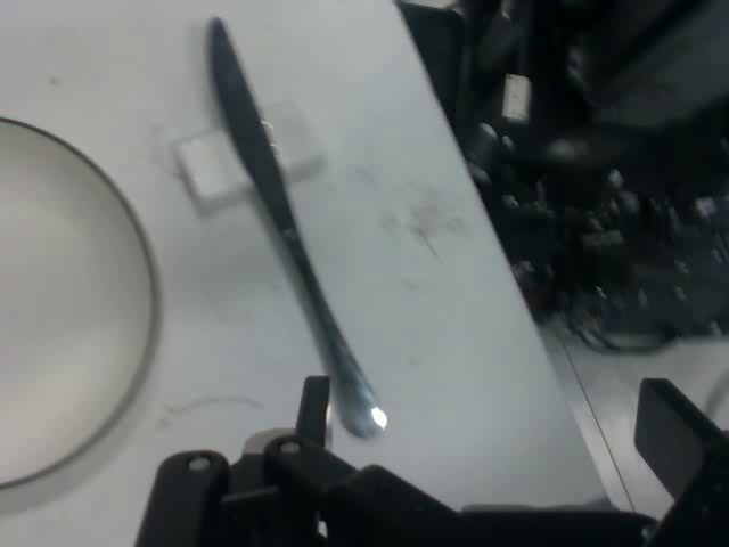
<question>If you measured straight from the plate near (68, 332) to the knife near (287, 227) with a ruler, what would you get in mm?</question>
<answer>roughly 129mm</answer>
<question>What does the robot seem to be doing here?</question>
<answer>The gripper seems to be reaching down to pick something up from the table.</answer>
<question>Please tell me the depth of the knife near (287, 227) as seen from the camera. Use mm.</question>
<answer>roughly 387mm</answer>
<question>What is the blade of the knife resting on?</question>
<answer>A small white block</answer>
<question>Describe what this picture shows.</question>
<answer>A black gripper is over a white table that holds a metal knife propped on a small white block and a pale round plate with a dark rim, with dark, blurry equipment beyond the table's edge.</answer>
<question>What's the distance from my viewpoint to the plate near (68, 332) in mm?</question>
<answer>roughly 370mm</answer>
